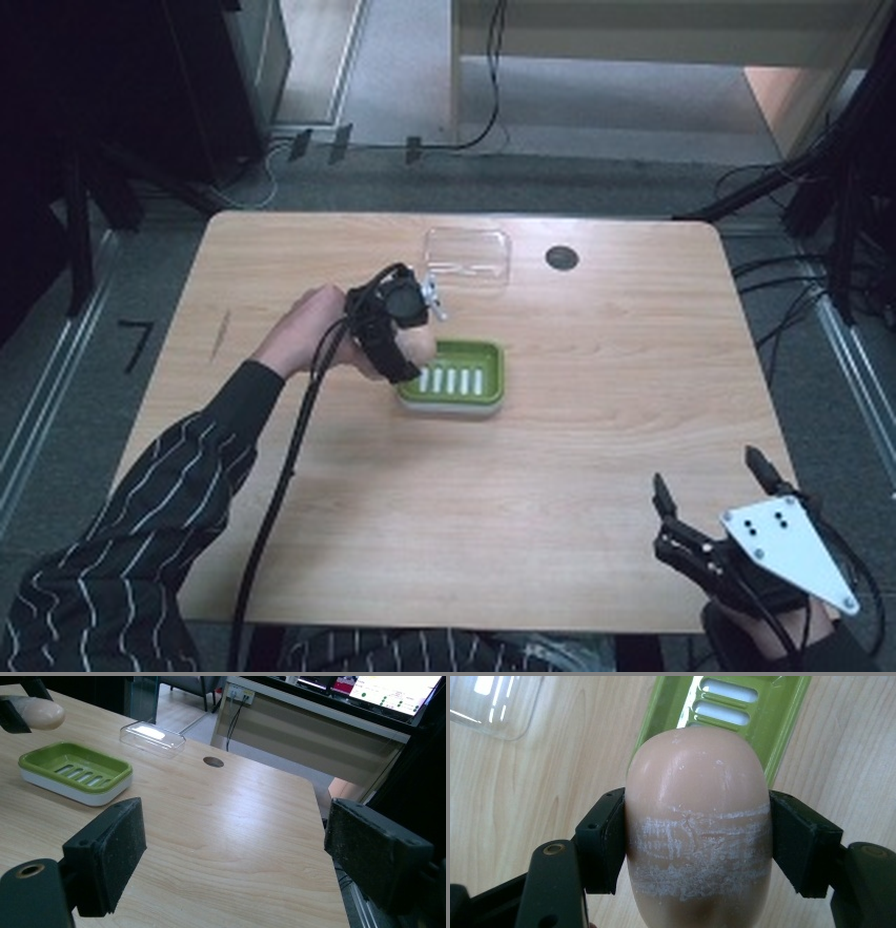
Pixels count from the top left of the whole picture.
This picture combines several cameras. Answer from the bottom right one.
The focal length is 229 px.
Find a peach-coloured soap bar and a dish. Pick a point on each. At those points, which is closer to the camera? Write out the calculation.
Peach-coloured soap bar: at (697, 818), depth ≈ 6.7 cm
Dish: at (766, 707), depth ≈ 15.9 cm
Depths: 6.7 < 15.9
Closer: peach-coloured soap bar
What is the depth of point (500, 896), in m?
0.060
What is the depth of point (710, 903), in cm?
7.2
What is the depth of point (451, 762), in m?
0.223
